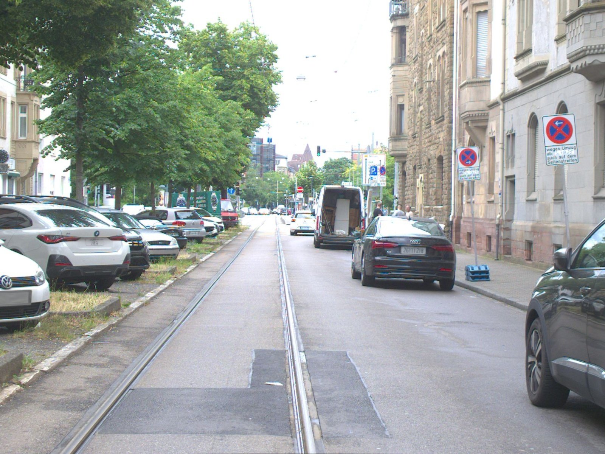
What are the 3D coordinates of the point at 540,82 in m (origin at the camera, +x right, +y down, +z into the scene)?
(6.19, -3.73, 33.68)

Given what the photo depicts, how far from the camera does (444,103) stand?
52661 mm

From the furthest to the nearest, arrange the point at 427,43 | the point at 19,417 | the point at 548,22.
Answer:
the point at 427,43, the point at 548,22, the point at 19,417

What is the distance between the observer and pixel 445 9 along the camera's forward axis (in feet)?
173

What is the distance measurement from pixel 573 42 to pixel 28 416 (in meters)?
23.2

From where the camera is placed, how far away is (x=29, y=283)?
14130mm

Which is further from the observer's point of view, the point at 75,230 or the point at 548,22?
the point at 548,22

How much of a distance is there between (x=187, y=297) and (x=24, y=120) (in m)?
57.6

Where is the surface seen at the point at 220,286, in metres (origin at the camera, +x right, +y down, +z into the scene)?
(-1.57, 1.13, 24.69)

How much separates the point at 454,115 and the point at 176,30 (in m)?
16.2

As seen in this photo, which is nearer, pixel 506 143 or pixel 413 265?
pixel 413 265

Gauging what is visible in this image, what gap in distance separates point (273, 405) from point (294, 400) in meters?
0.49

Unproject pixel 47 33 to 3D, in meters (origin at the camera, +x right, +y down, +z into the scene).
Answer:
(-4.25, -3.20, 21.49)

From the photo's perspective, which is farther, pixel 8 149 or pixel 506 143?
pixel 8 149

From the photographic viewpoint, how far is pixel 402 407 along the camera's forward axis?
32.5 feet

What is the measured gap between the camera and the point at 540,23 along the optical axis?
109 ft

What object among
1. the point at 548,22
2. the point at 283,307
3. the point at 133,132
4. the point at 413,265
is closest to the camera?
the point at 283,307

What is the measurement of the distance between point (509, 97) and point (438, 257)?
510 inches

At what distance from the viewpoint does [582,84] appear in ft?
95.5

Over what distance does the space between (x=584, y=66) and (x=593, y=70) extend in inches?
19.0

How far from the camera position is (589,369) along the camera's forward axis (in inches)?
341

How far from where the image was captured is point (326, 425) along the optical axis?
29.9 feet

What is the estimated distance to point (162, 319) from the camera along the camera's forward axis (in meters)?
17.0
